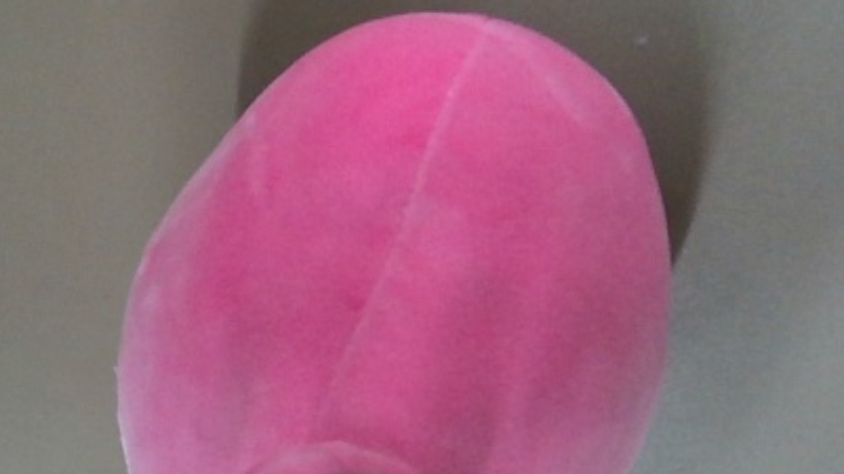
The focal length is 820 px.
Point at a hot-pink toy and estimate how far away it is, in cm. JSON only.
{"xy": [394, 338], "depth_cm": 14.5}
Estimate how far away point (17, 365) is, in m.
0.362
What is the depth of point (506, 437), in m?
0.151
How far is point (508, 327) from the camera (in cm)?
15.2
